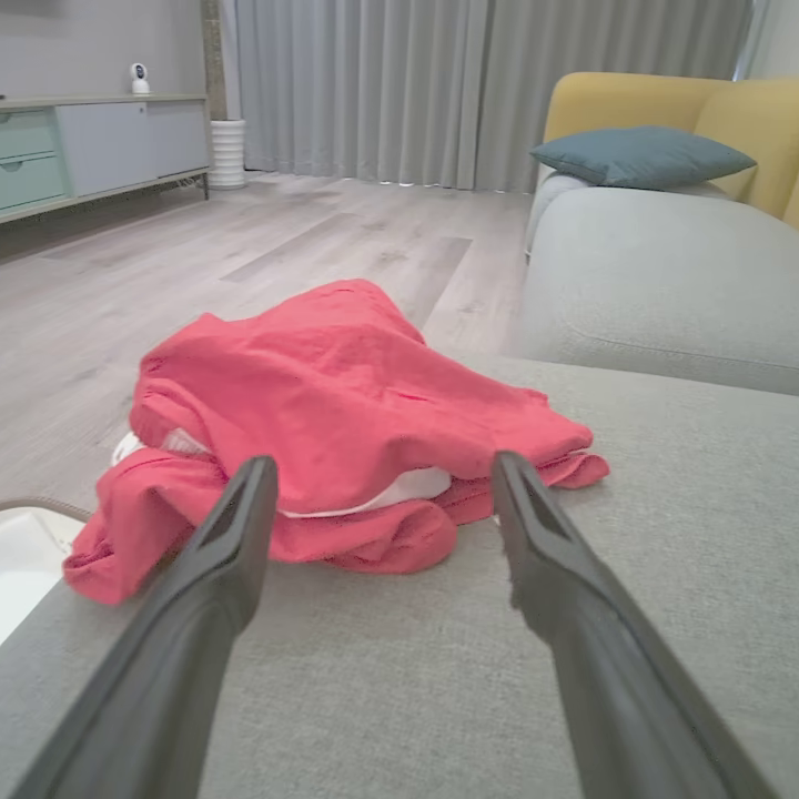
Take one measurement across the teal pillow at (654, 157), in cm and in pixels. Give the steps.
Physical span ~ 61.6 cm
Edges: (536, 157), (750, 157)
Span in the image = 750 - 536 = 214 px
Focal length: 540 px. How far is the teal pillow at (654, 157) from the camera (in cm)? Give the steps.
Distance from the camera = focal length * physical span / span in the image = 540 * 61.6 / 214 = 155.4 cm
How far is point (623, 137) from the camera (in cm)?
164.4
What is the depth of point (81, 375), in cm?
120.4
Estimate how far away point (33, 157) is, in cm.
186.4
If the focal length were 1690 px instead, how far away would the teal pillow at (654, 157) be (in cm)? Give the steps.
Distance from the camera = focal length * physical span / span in the image = 1690 * 61.6 / 214 = 486.5 cm
